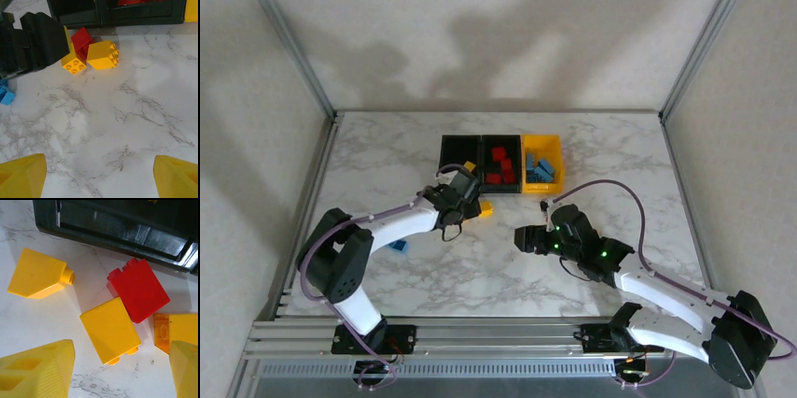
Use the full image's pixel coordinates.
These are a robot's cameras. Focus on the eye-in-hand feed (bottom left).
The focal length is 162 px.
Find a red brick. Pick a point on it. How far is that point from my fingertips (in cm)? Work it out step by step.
Where the fingertips would meet: at (122, 348), depth ~ 9.5 cm
Red brick: at (138, 295), depth ~ 11.9 cm
Forward = object depth - fingertip depth = 11.9 - 9.5 = 2.4 cm
Right of the fingertips ~ 1.2 cm
Down from the fingertips ~ -3.2 cm
Total distance = sqrt(forward**2 + right**2 + down**2) = sqrt(2.4**2 + 1.2**2 + (-3.2)**2) = 4.2 cm
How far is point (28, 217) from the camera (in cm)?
13.6
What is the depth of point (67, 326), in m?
0.139
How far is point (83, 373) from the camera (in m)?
0.140
